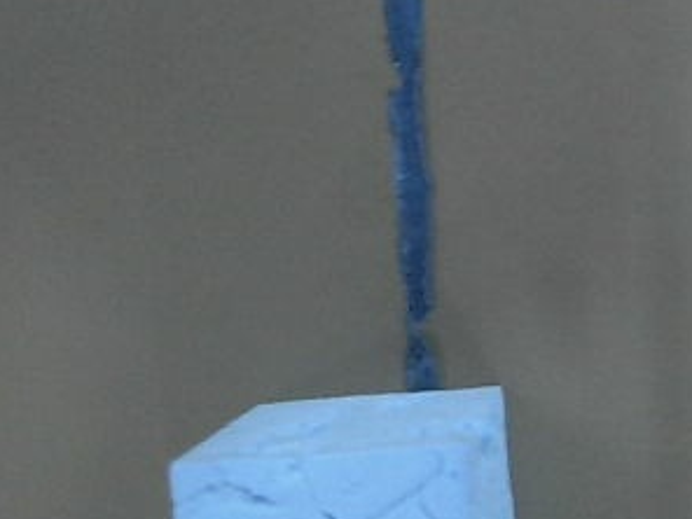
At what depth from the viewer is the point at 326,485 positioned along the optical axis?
214mm

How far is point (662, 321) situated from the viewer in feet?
0.851

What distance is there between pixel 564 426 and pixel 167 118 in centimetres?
12.6

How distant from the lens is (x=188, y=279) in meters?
0.283

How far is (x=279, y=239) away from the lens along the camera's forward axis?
27.7 cm

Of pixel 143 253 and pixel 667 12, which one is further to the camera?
pixel 143 253

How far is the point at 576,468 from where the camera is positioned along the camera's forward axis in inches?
10.50

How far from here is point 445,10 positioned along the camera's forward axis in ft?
0.864

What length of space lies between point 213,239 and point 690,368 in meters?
0.123

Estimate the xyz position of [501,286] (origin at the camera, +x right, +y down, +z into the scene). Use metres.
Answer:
(0.038, 0.007, 0.267)

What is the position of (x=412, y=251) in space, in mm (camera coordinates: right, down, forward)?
(17, -2, 270)

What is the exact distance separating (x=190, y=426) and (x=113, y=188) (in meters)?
0.064

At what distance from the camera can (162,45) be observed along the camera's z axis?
279 mm

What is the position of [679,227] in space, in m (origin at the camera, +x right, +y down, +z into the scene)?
(0.081, -0.007, 0.257)

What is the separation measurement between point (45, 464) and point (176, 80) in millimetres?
104

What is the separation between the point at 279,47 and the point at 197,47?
0.069 ft

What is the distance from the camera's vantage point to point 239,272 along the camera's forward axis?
11.02 inches

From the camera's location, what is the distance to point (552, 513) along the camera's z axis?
26.9 centimetres

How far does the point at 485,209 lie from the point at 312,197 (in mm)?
44

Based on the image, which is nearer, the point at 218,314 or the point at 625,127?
the point at 625,127

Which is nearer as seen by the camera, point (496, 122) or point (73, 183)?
point (496, 122)
